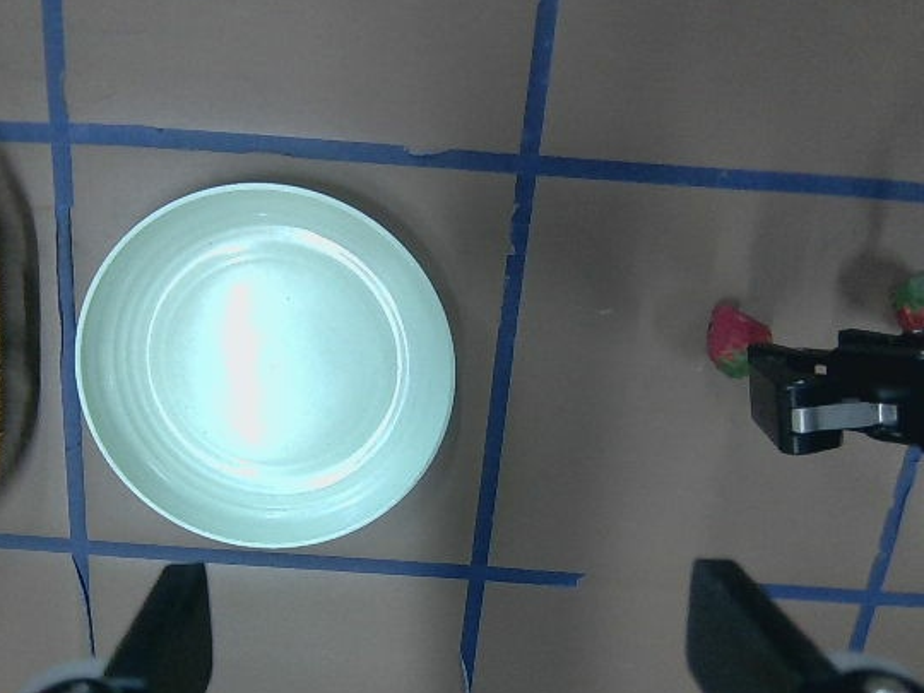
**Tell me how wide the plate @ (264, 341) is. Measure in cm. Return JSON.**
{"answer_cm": 19.6}

